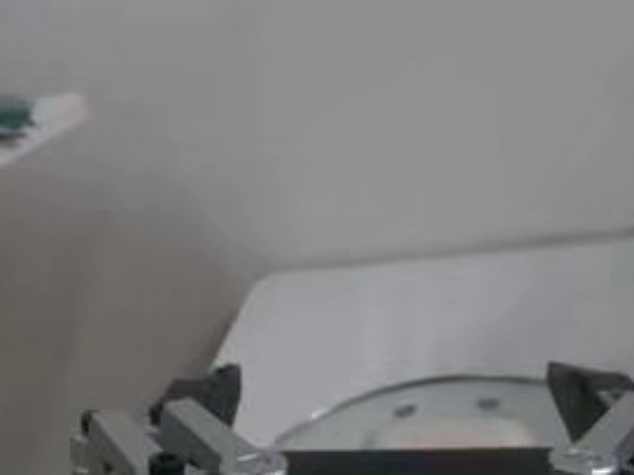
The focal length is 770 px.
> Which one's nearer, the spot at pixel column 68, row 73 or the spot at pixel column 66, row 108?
That's the spot at pixel column 66, row 108.
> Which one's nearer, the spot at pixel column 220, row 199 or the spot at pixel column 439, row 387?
That's the spot at pixel column 439, row 387.
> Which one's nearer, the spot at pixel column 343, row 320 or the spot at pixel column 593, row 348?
That's the spot at pixel column 593, row 348.
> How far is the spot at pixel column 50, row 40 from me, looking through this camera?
Its depth is about 70.2 cm.
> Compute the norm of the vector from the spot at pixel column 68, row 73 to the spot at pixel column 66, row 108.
They're about 14.8 cm apart.
